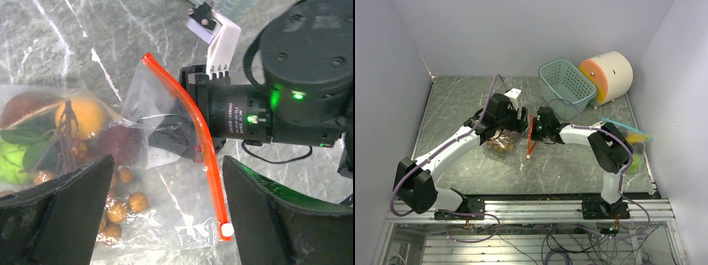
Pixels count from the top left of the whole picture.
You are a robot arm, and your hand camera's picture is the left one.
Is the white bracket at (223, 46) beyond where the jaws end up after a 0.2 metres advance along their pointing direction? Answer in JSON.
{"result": false}

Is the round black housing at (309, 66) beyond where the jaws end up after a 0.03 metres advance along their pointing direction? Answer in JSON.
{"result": false}

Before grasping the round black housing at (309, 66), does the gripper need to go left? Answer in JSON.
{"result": false}

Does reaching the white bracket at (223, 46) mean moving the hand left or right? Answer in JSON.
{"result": "right"}

